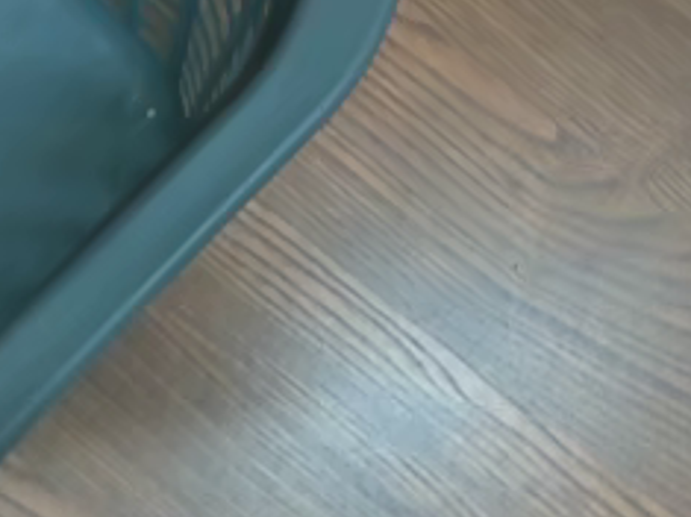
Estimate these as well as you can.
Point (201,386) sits 0.448m from the camera.
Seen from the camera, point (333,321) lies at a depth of 0.459m.
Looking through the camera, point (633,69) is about 0.489m away.
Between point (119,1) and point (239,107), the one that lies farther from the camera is point (119,1).
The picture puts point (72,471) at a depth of 0.437m.
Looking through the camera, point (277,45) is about 0.185m away.
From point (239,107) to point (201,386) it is 0.285m.
